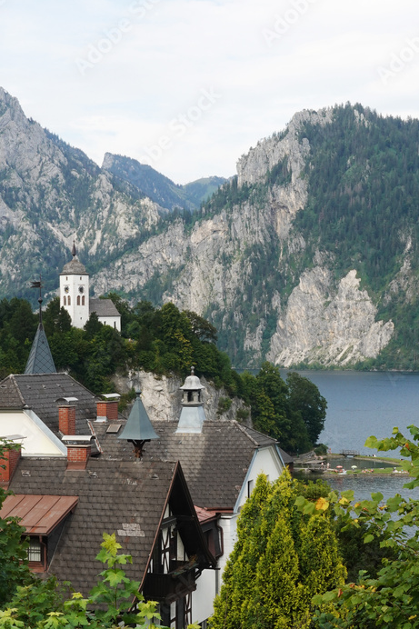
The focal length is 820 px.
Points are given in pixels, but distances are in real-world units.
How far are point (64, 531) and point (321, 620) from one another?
483 inches

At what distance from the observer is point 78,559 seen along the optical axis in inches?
734

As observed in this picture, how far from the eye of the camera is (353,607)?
258 inches

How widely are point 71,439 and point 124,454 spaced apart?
6563 mm

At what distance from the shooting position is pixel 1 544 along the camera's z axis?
9.74 metres

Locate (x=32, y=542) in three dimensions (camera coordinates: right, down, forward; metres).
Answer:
(-4.09, 5.27, 18.81)

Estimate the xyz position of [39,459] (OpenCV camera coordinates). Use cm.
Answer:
(-452, 386, 2168)

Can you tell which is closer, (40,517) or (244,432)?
(40,517)

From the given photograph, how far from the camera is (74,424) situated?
1111 inches

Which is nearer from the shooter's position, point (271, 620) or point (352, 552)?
point (271, 620)

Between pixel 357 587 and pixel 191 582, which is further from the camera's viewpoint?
pixel 191 582

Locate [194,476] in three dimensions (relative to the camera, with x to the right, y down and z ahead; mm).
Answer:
(-605, 6361, 31861)

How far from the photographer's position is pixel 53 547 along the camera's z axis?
61.8ft

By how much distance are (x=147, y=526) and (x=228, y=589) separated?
90.6 inches

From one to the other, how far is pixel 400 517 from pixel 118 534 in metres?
12.3

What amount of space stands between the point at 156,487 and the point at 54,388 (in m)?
12.5

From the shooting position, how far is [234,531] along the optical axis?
30415 millimetres

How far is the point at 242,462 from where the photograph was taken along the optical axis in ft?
105

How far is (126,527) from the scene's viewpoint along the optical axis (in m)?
18.6

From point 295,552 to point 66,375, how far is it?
16.8 m

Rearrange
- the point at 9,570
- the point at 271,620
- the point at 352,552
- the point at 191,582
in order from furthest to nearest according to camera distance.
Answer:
the point at 352,552 > the point at 191,582 > the point at 271,620 > the point at 9,570

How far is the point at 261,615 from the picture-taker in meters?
17.0

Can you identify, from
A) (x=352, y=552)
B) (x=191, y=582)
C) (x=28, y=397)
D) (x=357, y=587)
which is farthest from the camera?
(x=352, y=552)
